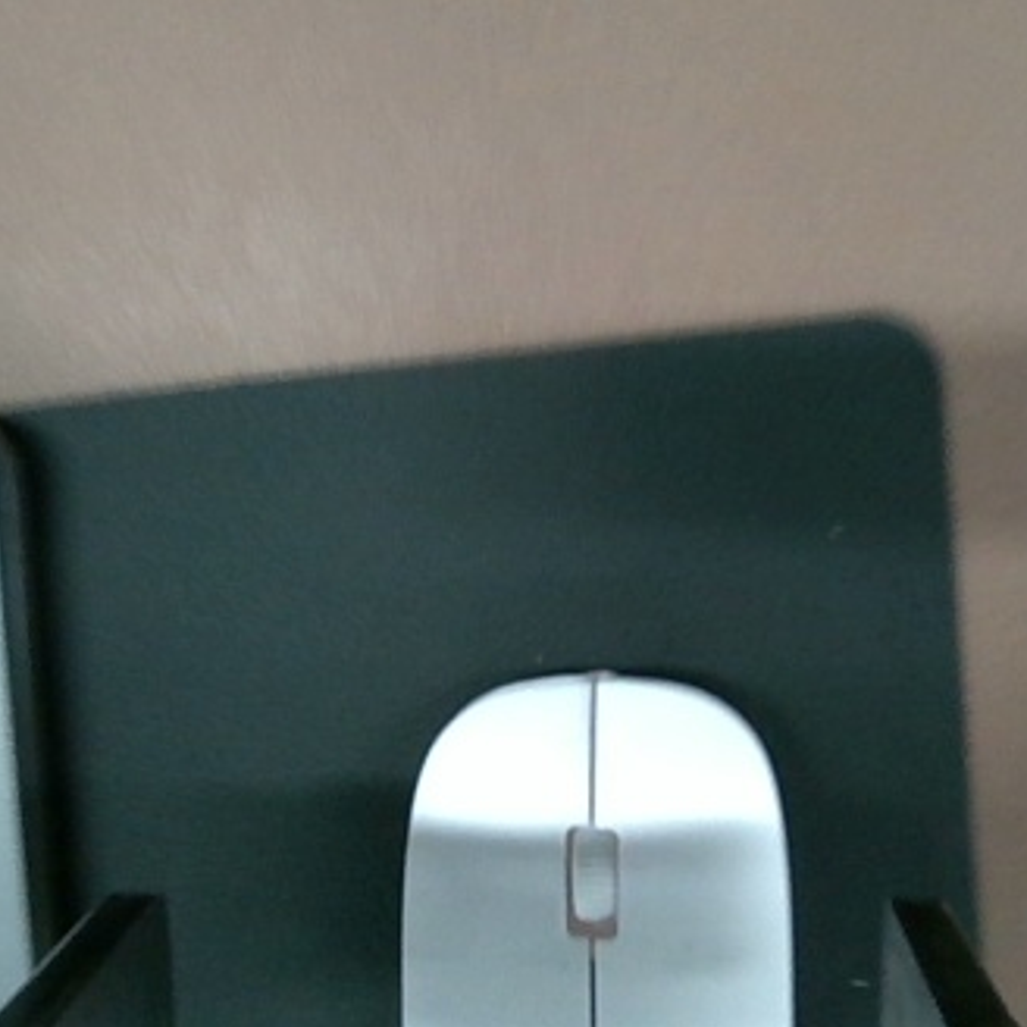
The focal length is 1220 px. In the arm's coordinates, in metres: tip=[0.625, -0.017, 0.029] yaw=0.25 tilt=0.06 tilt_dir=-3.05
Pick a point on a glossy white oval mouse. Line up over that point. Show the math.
Glossy white oval mouse: pixel (593, 953)
Where the gripper would land: (539, 914)
Offset right in the picture ≈ 0.008 m
Offset up in the picture ≈ -0.006 m
Picture right, in the arm's axes = (cos(yaw), sin(yaw)) = (cos(0.25), sin(0.25)) = (0.969, 0.247)
Picture up, in the arm's axes = (-sin(yaw), cos(yaw)) = (-0.247, 0.969)
Move = offset right · picture right + offset up · picture up = 0.008 · (0.969, 0.247) + (-0.006) · (-0.247, 0.969) = (0.009, -0.004) m
Goal = tip + move = (0.625, -0.017) + (0.009, -0.004) = (0.634, -0.021) m
Distance to move = √(0.009² + (-0.004)²) = 0.010 m
Lined up before the move (within 0.02 m)? 0.010 < 0.02, so yes
